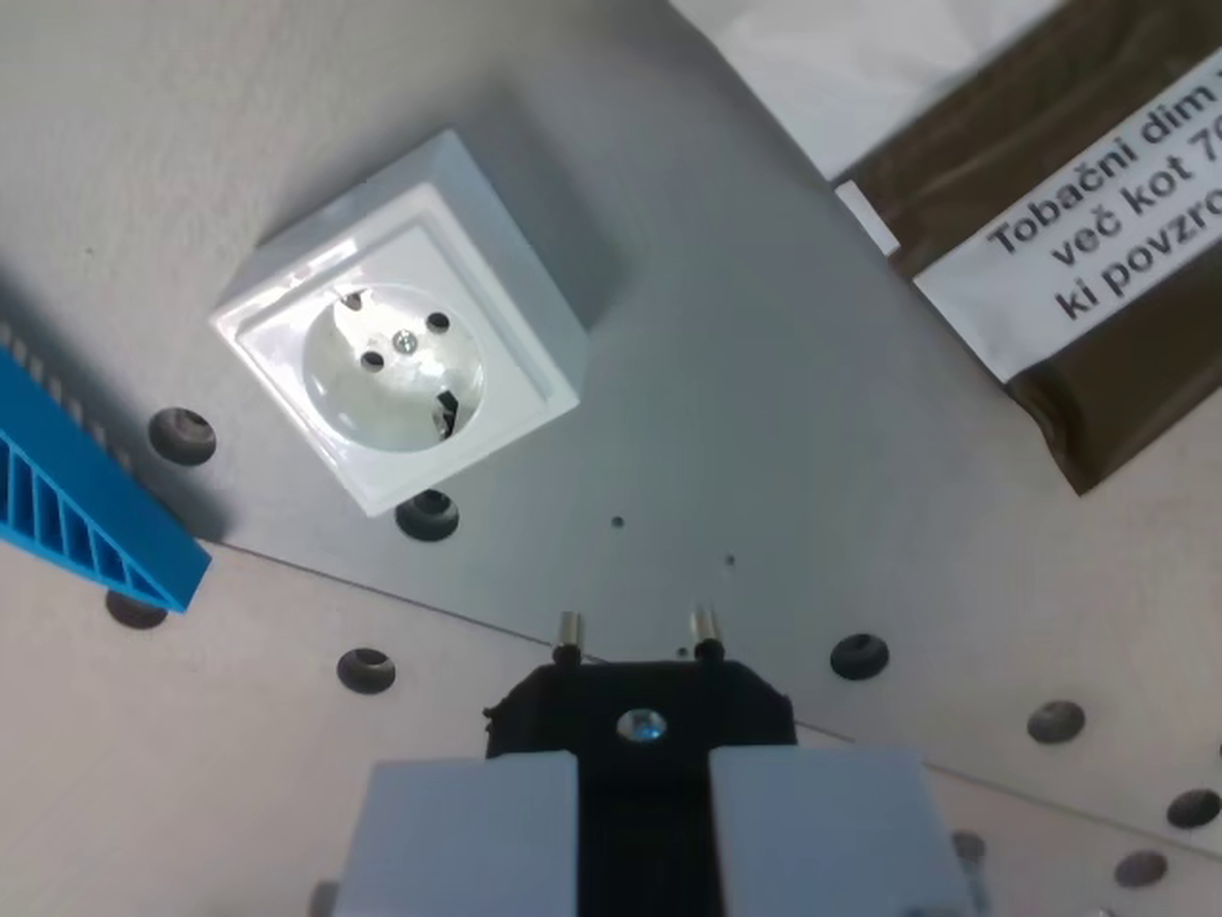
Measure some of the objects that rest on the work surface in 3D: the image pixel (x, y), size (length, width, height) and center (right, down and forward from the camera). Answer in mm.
- white power socket: [407, 327]; [60, 60, 50]; [-46, -34, 280] mm

